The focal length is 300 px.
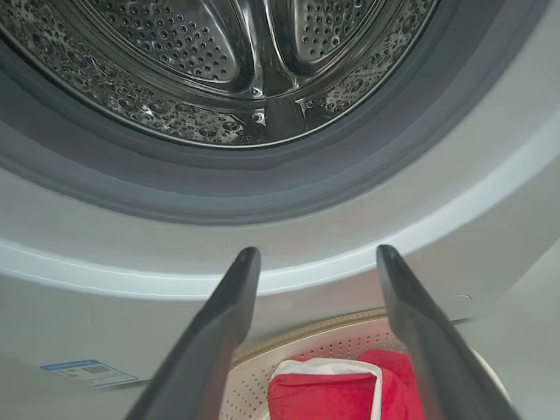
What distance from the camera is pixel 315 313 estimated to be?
255 millimetres

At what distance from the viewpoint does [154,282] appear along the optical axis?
0.201 m

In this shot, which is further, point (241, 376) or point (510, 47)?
point (241, 376)

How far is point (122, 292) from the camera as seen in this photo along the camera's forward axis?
0.193 meters

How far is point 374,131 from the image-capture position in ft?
0.484

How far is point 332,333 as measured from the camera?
0.909 ft

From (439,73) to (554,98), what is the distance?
0.225 ft

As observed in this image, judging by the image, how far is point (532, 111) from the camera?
0.138m

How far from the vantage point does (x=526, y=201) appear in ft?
0.586

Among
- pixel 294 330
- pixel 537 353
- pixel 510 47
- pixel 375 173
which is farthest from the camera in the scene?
pixel 537 353

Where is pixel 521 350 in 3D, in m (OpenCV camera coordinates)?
(0.350, 0.207, 0.395)

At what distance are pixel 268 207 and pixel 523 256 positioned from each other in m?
0.251

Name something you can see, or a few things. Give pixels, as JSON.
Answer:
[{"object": "perforated steel drum", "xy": [197, 63]}]

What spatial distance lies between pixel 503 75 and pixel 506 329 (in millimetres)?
449

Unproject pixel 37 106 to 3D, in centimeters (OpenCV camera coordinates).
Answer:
(-12.4, -5.4, 16.0)

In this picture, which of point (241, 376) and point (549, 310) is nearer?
point (241, 376)

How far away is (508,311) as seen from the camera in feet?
1.418

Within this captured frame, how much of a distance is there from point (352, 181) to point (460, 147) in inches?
2.53
